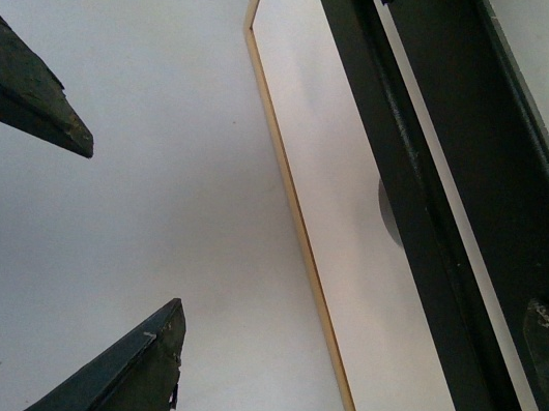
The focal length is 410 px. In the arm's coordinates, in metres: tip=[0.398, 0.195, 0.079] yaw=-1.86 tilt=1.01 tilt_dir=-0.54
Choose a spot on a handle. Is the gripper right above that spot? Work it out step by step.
Handle: pixel (417, 225)
Spot straight below the gripper: (227, 362)
Offset right in the image: about 0.007 m
Offset up in the image: about 0.016 m
Image right, in the arm's axes = (cos(yaw), sin(yaw)) = (cos(-1.86), sin(-1.86)) = (-0.285, -0.958)
Image up, in the arm's axes = (-sin(yaw), cos(yaw)) = (0.958, -0.285)
Move = offset right * image right + offset up * image up = 0.007 * (-0.285, -0.958) + 0.016 * (0.958, -0.285) = (0.013, -0.011) m
New position = tip + move = (0.398, 0.195) + (0.013, -0.011) = (0.411, 0.184) m
Distance to move = sqrt(0.013^2 + (-0.011)^2) = 0.017 m
Lined up (within 0.02 m)? 0.017 < 0.02, so yes
